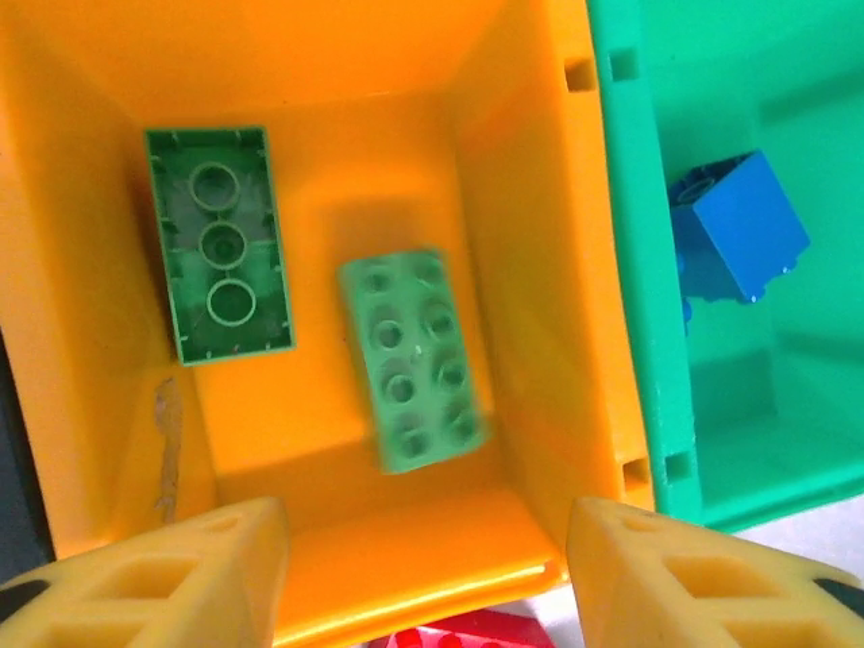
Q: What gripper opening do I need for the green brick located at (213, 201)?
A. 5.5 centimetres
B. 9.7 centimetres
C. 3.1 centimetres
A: C.
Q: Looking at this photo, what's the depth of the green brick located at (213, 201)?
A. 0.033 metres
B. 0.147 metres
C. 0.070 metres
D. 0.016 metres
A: B.
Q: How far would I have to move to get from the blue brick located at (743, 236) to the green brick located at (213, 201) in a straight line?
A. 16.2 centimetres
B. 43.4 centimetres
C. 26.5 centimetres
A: A.
